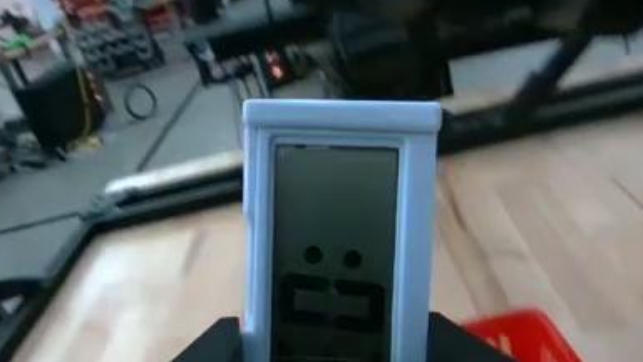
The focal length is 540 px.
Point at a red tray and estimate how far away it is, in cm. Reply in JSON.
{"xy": [519, 330], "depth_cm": 27.6}
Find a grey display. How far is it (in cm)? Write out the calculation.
Position in the image: (337, 196)
Edge pixels: (272, 272), (392, 277)
Size in pixels = √((392 − 272)² + (277 − 272)²) = 120 px
Actual size ≈ 2.0 cm
Depth = focal length × actual size ÷ size in pixels = 540 × 2.0 ÷ 120 = 9.0 cm
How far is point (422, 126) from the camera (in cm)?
8.7
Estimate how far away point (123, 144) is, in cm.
396.5
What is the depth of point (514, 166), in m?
0.52
